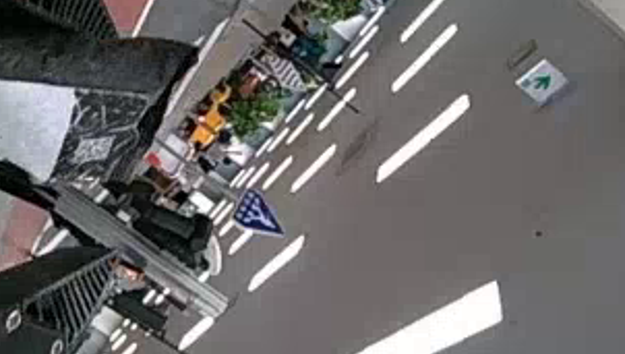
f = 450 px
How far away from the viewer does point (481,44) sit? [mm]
Point (481,44) lies at roughly 5009 mm from the camera.

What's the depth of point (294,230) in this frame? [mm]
Point (294,230) appears at a camera distance of 6334 mm.

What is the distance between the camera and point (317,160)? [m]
Point (317,160) sits 8.060 m from the camera.

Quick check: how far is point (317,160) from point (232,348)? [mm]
The real-world distance between point (317,160) and point (232,348) is approximately 3743 mm.

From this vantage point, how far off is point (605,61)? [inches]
Point (605,61) has a depth from the camera of 115.3 in.

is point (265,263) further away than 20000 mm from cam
No.

